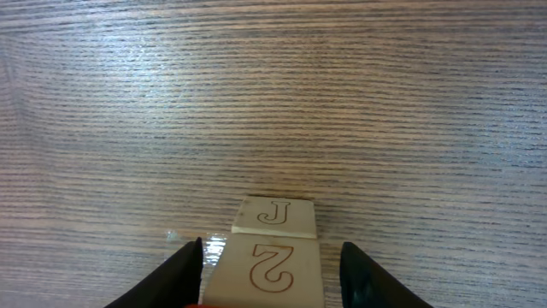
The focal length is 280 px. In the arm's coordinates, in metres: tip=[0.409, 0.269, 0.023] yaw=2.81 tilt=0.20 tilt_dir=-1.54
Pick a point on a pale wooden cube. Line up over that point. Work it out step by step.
Pale wooden cube: at (267, 274)
Going straight down, the gripper lands at: (276, 212)
Error right in the picture ≈ 0.001 m
Error up in the picture ≈ 0.007 m, after correcting for the viewing angle (in raw pixels, the point is below the landing spot)
Picture right, in the arm's axes = (cos(yaw), sin(yaw)) = (cos(2.81), sin(2.81)) = (-0.946, 0.326)
Picture up, in the arm's axes = (-sin(yaw), cos(yaw)) = (-0.326, -0.946)
Move = error right * picture right + error up * picture up = 0.001 * (-0.946, 0.326) + 0.007 * (-0.326, -0.946) = (-0.003, -0.006) m
Goal = tip + move = (0.409, 0.269) + (-0.003, -0.006) = (0.406, 0.263) m
Distance to move = sqrt((-0.003)^2 + (-0.006)^2) = 0.007 m
Already lined up (within 0.02 m)? 0.007 < 0.02, so yes
